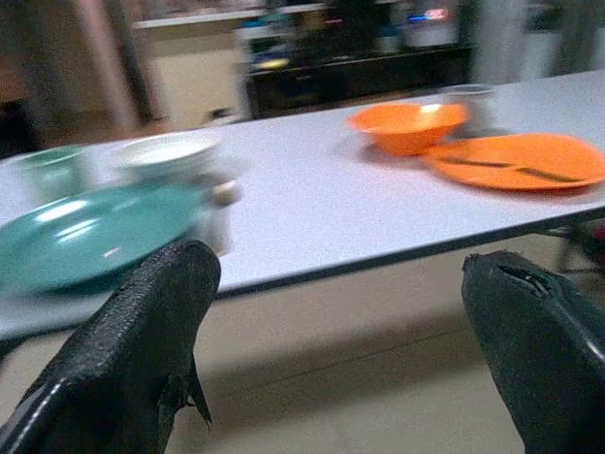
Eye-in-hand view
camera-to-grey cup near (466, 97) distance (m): 0.656
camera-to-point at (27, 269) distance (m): 0.392
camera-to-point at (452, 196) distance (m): 0.496
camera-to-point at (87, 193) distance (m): 0.522
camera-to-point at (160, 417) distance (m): 0.070
